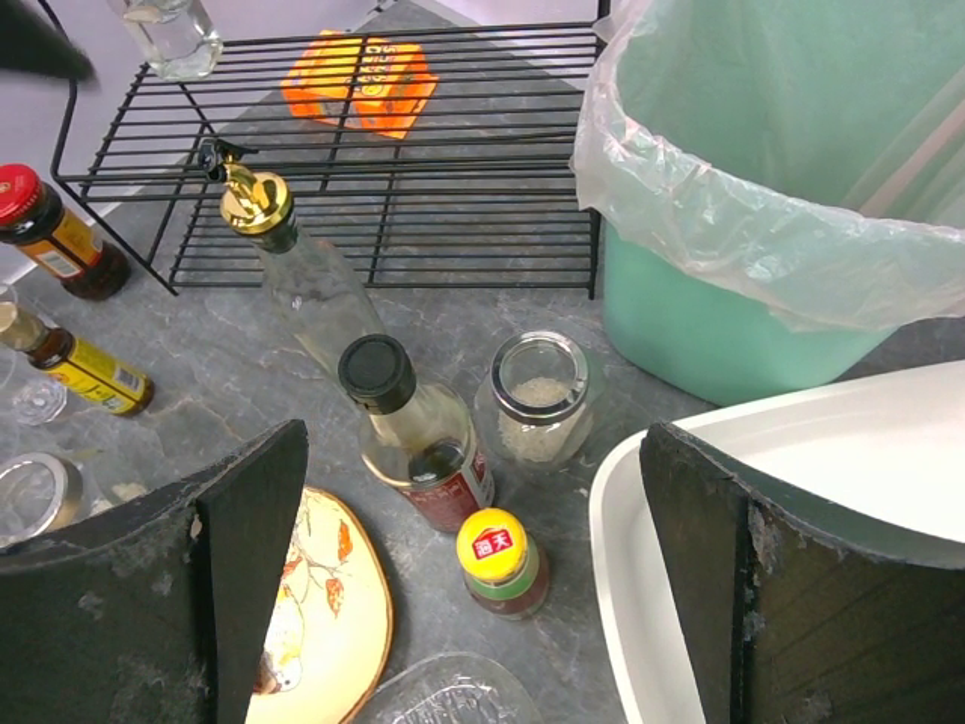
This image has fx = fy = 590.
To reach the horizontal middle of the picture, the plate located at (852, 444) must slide left.
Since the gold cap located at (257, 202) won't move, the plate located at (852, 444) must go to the left in the image to meet it.
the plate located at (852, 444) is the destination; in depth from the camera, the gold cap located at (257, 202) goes farther
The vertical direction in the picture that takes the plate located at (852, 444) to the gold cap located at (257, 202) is up.
